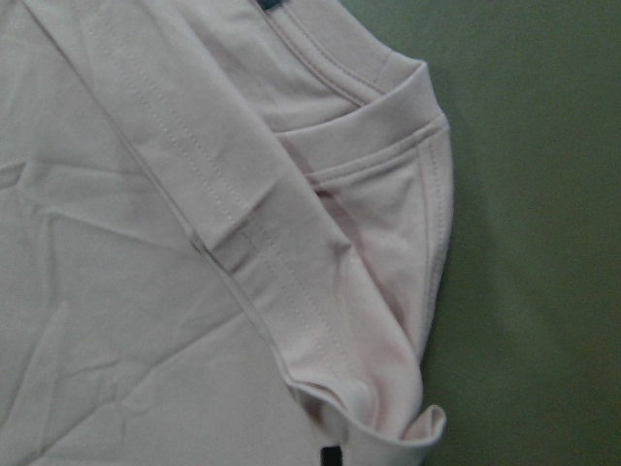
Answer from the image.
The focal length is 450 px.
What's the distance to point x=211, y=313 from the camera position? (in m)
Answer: 0.164
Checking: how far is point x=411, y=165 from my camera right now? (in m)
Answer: 0.158
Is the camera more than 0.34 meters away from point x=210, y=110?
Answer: no
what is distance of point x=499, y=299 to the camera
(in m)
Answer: 0.160
